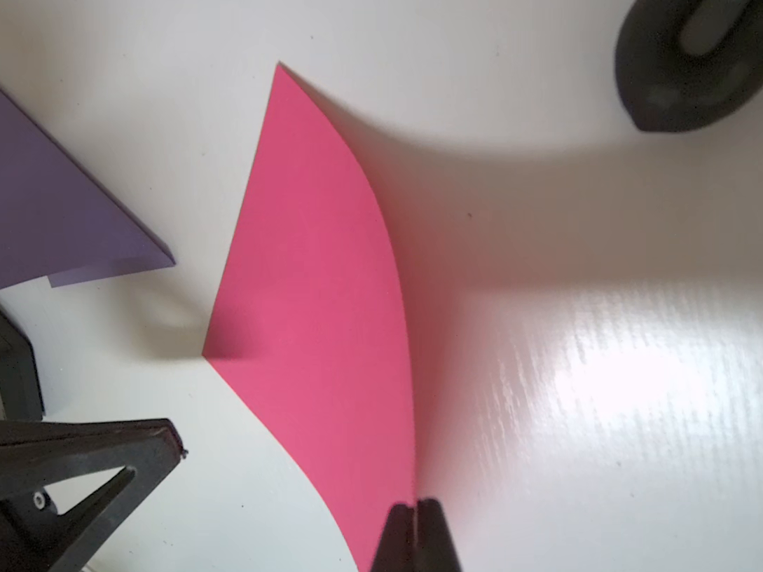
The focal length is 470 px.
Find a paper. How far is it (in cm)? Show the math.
Pixel: (308, 334)
Endpoints: (276, 70), (321, 497)
Span in the image = sqrt((321 - 276)**2 + (497 - 70)**2) = 429 px
Physical span ~ 15.8 cm
Depth = focal length * physical span / span in the image = 470 * 15.8 / 429 = 17.3 cm
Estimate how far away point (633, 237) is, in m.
0.11
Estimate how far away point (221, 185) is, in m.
0.17
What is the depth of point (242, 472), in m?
0.23
